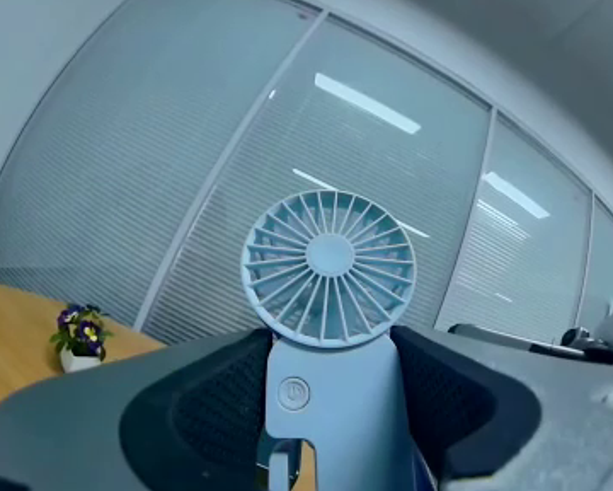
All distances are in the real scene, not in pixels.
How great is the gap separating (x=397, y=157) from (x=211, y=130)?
0.82 m

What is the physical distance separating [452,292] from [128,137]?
1571mm

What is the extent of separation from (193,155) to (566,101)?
2.59 m

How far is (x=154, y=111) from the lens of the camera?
0.96 metres

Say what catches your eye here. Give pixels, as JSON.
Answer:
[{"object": "fan", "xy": [329, 268]}]

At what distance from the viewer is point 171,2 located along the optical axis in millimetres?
980

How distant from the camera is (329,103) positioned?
1.04 meters

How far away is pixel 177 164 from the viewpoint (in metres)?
0.97

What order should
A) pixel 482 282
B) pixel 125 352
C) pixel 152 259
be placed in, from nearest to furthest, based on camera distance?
1. pixel 125 352
2. pixel 152 259
3. pixel 482 282

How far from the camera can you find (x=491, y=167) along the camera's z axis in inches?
43.41

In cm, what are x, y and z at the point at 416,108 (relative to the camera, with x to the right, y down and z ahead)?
(54.1, -67.0, 107.9)

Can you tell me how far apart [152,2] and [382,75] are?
1.41m

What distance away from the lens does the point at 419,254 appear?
1.04 meters

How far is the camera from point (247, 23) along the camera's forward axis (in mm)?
1019

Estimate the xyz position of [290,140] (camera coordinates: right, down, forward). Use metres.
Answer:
(-0.074, -0.435, 1.018)

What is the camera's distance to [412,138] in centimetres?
107.0

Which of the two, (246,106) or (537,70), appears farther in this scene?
(537,70)

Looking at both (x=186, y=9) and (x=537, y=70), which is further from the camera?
(x=537, y=70)
